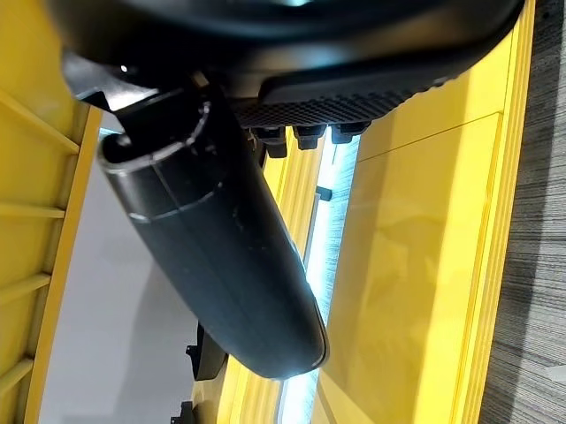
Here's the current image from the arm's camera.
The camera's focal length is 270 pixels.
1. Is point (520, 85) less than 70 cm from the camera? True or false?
true
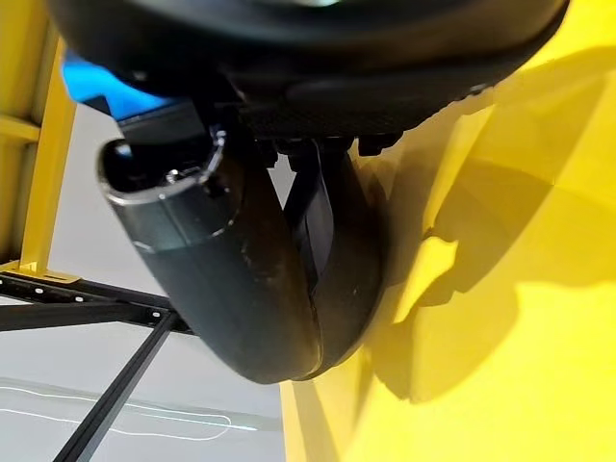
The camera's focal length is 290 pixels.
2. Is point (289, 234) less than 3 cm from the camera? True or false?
false
